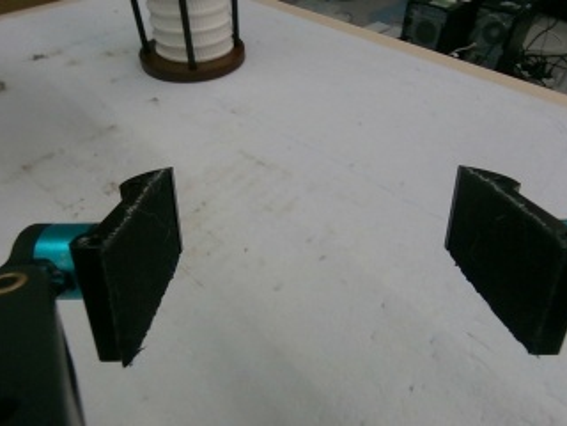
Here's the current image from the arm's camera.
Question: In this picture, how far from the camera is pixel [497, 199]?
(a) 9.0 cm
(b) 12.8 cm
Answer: (a) 9.0 cm

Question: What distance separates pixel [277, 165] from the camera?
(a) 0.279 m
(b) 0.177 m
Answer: (a) 0.279 m

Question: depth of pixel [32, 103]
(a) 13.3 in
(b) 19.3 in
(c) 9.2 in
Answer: (a) 13.3 in

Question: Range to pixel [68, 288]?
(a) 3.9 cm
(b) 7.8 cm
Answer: (b) 7.8 cm

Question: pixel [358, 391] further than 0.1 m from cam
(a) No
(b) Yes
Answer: (b) Yes

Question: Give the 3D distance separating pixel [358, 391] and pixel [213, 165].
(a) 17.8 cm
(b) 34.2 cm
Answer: (a) 17.8 cm

